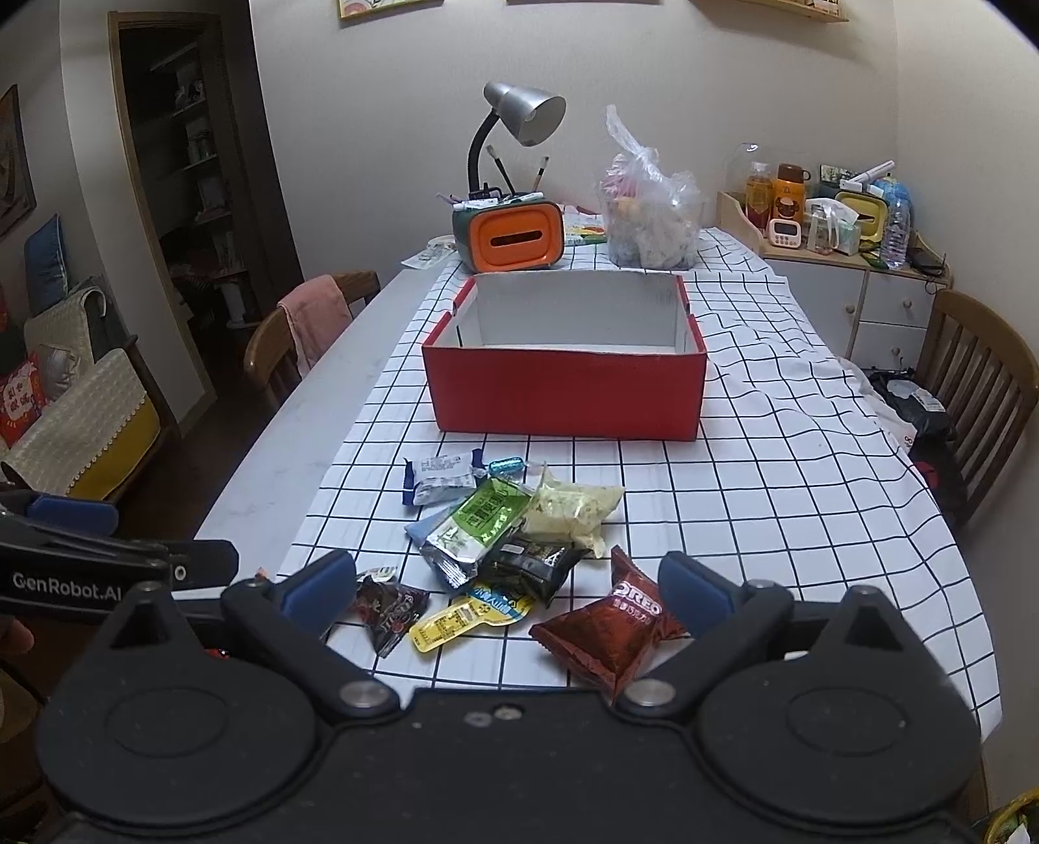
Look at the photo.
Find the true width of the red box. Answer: 272 mm
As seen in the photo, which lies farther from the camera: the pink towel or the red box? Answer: The pink towel
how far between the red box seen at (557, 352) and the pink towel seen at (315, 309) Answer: 679 mm
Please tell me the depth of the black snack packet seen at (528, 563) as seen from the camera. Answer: 338 mm
